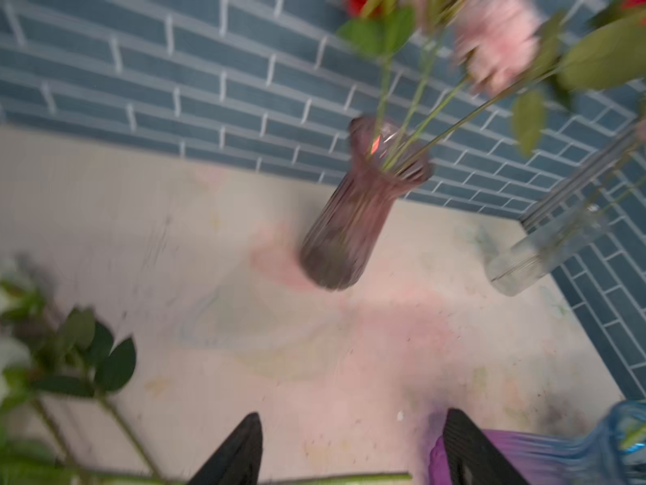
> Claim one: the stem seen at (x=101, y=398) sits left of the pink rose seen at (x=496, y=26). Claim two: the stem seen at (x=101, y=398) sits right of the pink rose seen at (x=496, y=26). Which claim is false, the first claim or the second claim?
the second claim
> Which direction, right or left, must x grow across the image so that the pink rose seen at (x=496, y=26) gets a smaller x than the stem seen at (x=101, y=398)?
left
